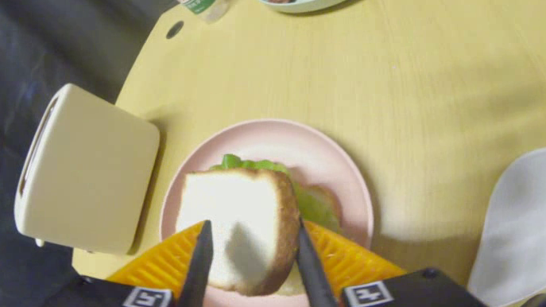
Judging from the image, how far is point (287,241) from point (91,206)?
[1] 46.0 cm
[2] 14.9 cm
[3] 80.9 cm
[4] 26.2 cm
4
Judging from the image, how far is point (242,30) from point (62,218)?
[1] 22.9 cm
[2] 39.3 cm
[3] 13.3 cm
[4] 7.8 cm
2
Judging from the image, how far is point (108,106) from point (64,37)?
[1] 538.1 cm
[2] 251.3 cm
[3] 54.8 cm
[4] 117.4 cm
3
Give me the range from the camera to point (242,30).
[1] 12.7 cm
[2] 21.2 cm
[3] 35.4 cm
3
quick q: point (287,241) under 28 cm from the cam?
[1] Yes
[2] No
1
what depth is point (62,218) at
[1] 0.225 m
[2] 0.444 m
1
